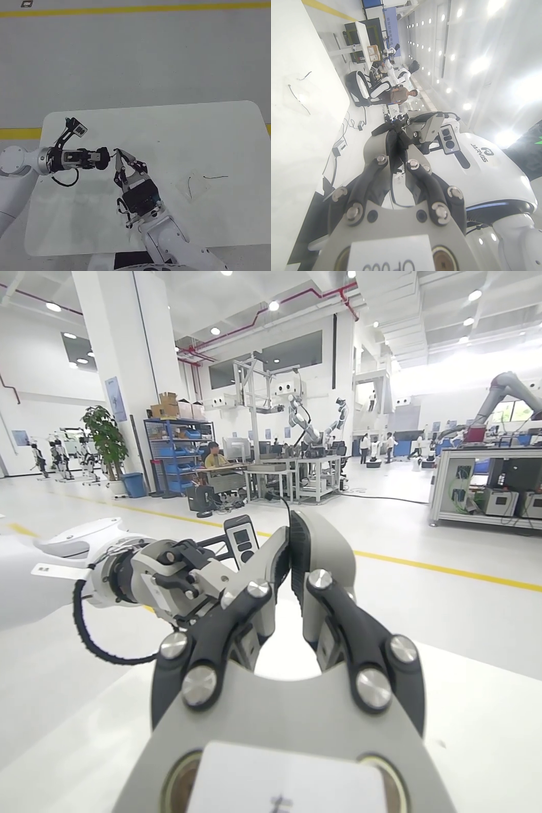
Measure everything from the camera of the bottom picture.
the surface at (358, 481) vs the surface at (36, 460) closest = surface at (358, 481)
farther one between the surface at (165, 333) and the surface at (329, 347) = surface at (329, 347)
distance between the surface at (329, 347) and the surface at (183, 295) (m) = 3.55
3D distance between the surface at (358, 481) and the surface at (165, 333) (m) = 4.80
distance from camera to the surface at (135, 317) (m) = 3.85
